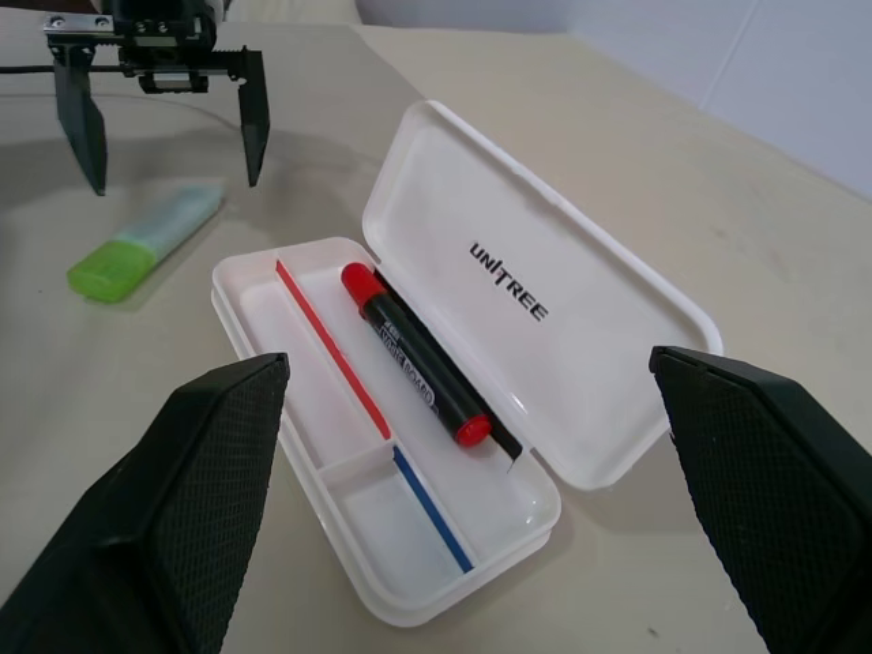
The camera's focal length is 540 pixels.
### If the green-capped highlighter at [123, 262] were pushed directly toward the centre of the photo, which way would it move in the image, right or left?
Right.

### Counting items across the picture from one side, which side, left or right, should you count from for the red marker at [440, 388] to be counted after the green-capped highlighter at [123, 262]?
Left.

